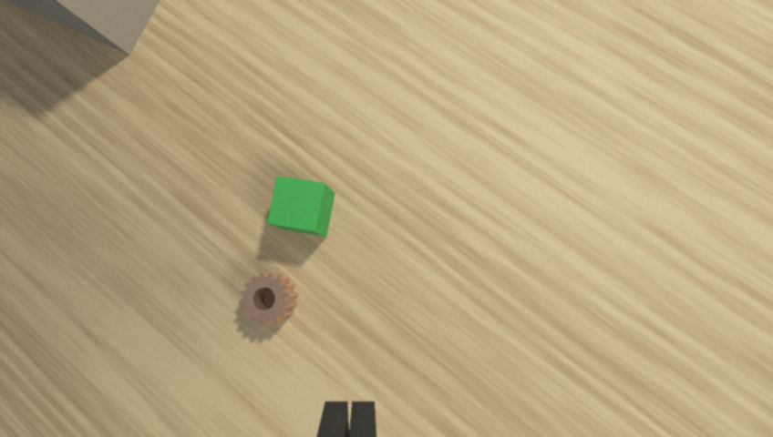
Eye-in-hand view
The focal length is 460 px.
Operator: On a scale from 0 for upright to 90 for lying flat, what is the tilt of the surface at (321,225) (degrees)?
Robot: Roughly 0 deg
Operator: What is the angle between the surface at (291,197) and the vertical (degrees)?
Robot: Roughly 90 deg
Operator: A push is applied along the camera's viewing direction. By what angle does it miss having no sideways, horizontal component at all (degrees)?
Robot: Roughly 11 deg
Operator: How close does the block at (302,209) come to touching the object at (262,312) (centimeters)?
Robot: Roughly 2.2 centimetres
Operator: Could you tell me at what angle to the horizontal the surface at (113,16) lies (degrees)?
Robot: Roughly 90 deg
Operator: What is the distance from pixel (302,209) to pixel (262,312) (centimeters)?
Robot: Roughly 5.3 centimetres
